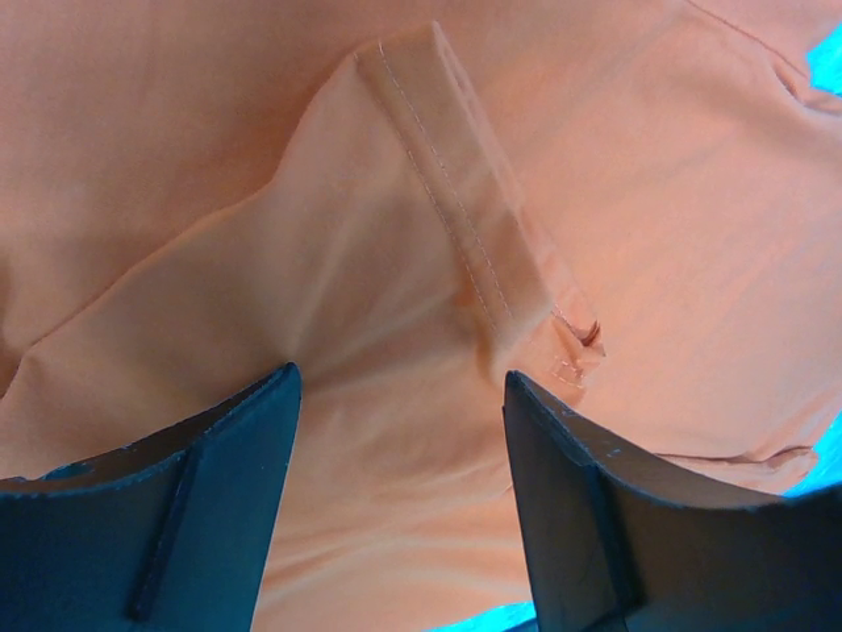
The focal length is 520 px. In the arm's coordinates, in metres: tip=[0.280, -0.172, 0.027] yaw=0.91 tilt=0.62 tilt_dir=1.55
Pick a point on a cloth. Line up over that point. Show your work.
Cloth: pixel (583, 196)
Spot straight below the gripper: (376, 355)
Offset right in the picture ≈ 0.084 m
Offset up in the picture ≈ 0.037 m
Picture right, in the arm's axes = (cos(yaw), sin(yaw)) = (cos(0.91), sin(0.91)) = (0.614, 0.790)
Picture up, in the arm's axes = (-sin(yaw), cos(yaw)) = (-0.790, 0.614)
Move = offset right × picture right + offset up × picture up = 0.084 × (0.614, 0.790) + 0.037 × (-0.790, 0.614) = (0.022, 0.089) m
Target = tip + move = (0.280, -0.172) + (0.022, 0.089) = (0.302, -0.083) m
Length of the move = √(0.022² + 0.089²) = 0.092 m
Already lined up (within 0.02 m)? 0.092 ≥ 0.02, so no
